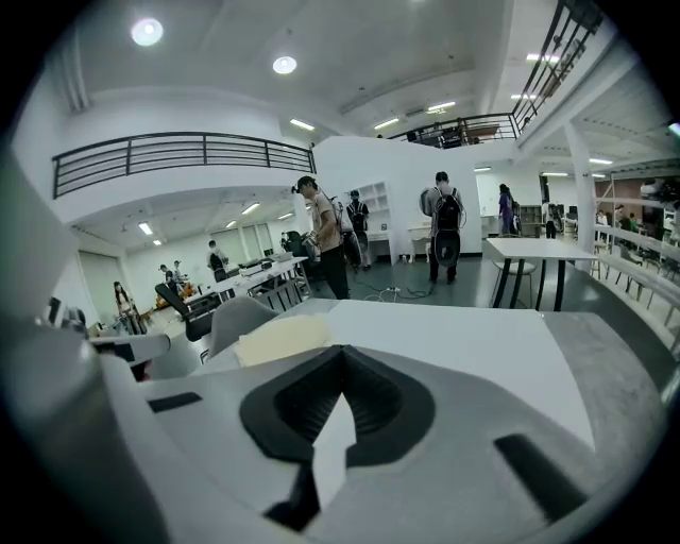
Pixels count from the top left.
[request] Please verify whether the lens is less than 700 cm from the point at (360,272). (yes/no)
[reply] yes
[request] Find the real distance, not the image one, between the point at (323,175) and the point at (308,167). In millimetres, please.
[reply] 699 mm
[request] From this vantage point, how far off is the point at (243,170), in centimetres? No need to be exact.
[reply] 308 cm
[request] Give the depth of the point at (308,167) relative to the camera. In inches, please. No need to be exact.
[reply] 189 in
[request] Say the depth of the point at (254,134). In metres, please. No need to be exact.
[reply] 3.30 m
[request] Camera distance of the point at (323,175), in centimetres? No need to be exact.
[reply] 465 cm
